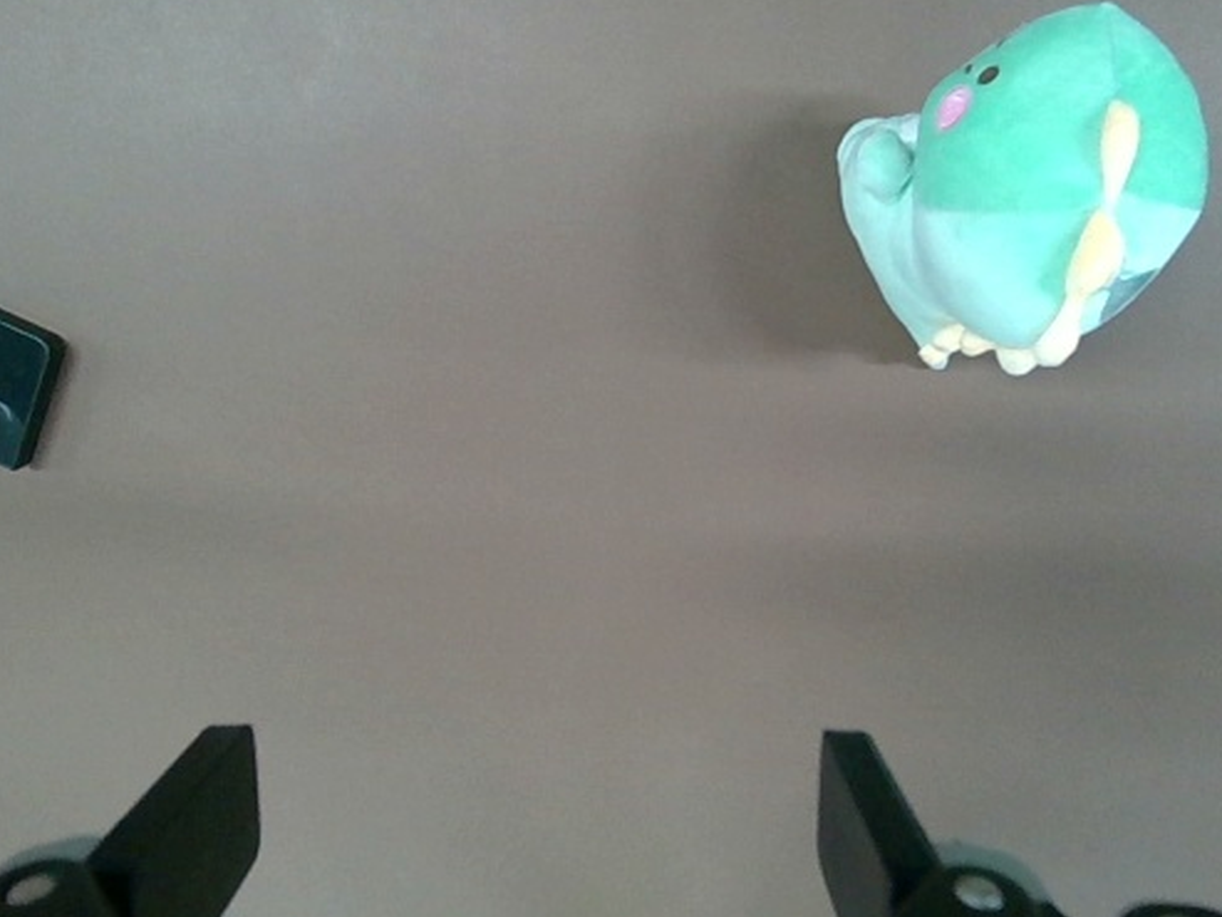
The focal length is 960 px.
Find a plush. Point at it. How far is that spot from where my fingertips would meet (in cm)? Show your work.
Where the fingertips would meet: at (547, 754), depth ≈ 16.4 cm
Plush: at (1015, 209), depth ≈ 34.6 cm
Forward = object depth − fingertip depth = 34.6 − 16.4 = 18.2 cm
Right of the fingertips ≈ 15.7 cm
Down from the fingertips ≈ -13.1 cm
Total distance = √(forward² + right² + down²) = √(18.2² + 15.7² + (-13.1)²) = 27.4 cm
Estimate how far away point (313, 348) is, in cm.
54.5
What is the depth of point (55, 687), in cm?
60.1
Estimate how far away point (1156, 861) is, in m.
0.586
